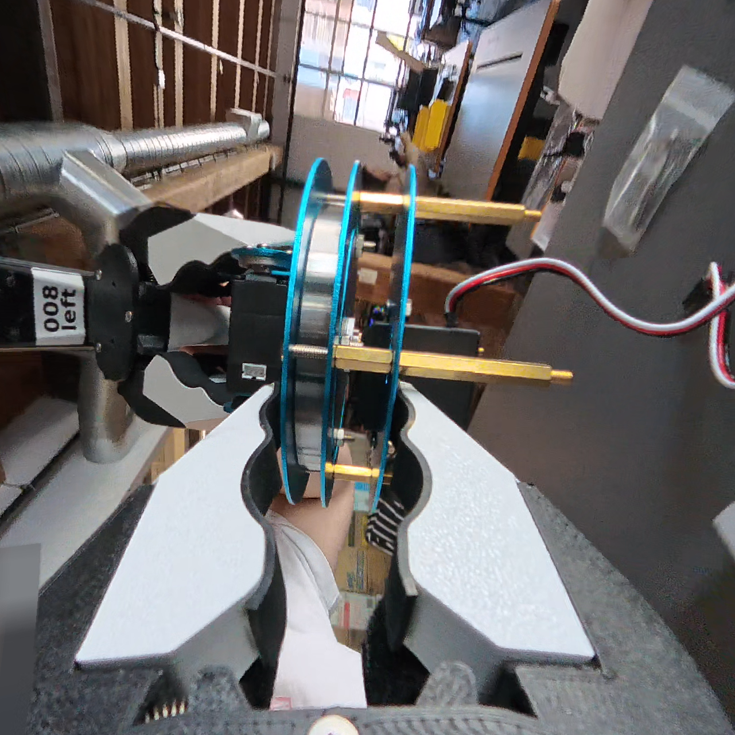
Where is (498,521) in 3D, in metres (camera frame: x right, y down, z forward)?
(0.024, 0.028, 0.082)

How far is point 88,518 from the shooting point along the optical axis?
8.664ft

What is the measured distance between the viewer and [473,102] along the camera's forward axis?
2710 mm

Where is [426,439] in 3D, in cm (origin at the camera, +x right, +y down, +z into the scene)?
(1.3, 1.7, 10.5)

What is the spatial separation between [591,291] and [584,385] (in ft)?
0.24

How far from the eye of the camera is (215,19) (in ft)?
17.36

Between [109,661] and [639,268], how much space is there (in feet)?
0.79

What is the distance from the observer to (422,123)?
3.76m

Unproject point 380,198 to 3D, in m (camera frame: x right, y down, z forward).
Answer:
(0.003, -0.050, 0.151)

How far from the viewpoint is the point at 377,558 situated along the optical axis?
2816 millimetres

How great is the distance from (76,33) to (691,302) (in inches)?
179.52

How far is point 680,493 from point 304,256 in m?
0.15

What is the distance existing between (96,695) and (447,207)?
13.9 cm

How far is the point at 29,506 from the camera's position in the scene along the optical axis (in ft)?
8.56

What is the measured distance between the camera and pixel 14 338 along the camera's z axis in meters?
0.22

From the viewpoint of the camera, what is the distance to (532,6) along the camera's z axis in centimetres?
200.9

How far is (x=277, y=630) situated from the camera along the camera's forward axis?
0.07m

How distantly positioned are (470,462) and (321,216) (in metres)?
0.08
